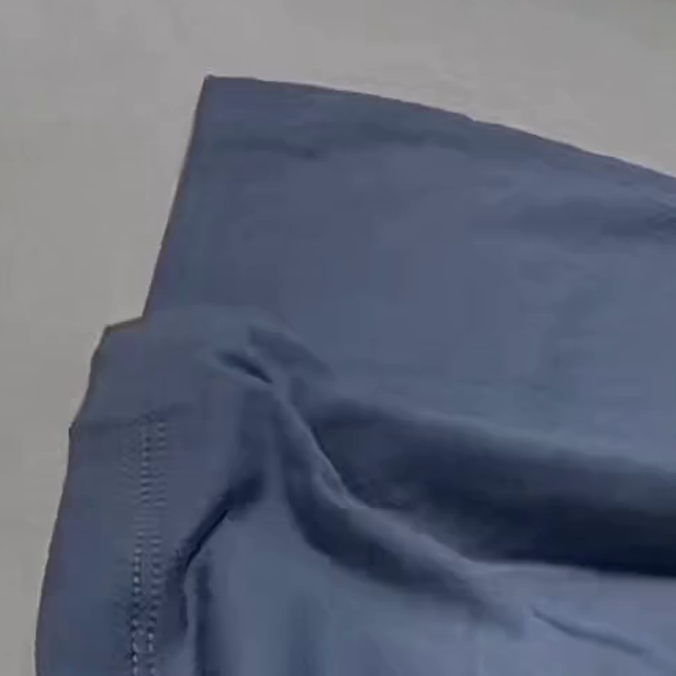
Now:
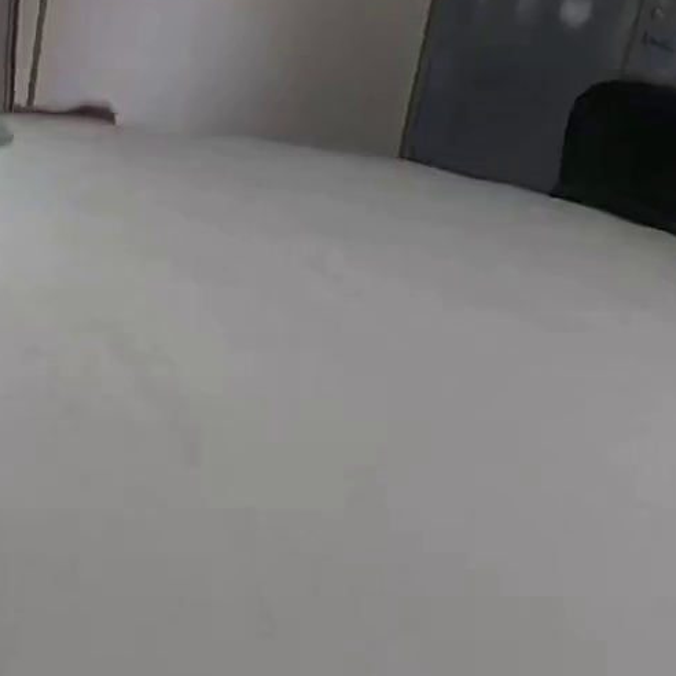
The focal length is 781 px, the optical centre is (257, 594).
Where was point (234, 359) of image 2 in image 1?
[291, 17]
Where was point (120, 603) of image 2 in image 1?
[160, 173]
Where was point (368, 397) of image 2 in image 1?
[439, 48]
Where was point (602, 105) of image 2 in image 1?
out of view
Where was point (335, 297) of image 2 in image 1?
out of view
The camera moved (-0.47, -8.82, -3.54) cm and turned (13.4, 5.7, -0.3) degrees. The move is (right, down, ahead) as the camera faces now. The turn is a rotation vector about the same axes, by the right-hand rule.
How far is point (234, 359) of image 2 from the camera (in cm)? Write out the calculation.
Match in image 1: (291, 17)
Lens distortion: too large to triangulate
Depth ~ 46.5 cm
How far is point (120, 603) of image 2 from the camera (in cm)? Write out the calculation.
Match in image 1: (160, 173)
Lens distortion: too large to triangulate
Depth ~ 29.8 cm
